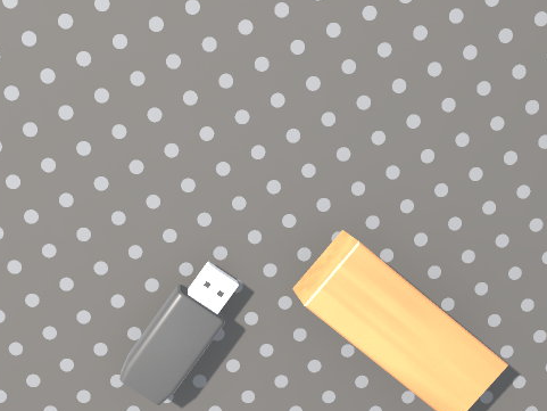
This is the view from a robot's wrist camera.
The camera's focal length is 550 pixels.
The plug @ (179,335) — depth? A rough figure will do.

174 millimetres

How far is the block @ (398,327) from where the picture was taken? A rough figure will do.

180 millimetres

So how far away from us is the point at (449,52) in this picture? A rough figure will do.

185 millimetres

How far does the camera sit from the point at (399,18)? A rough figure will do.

180 millimetres

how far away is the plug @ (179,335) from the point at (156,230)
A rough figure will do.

34 millimetres

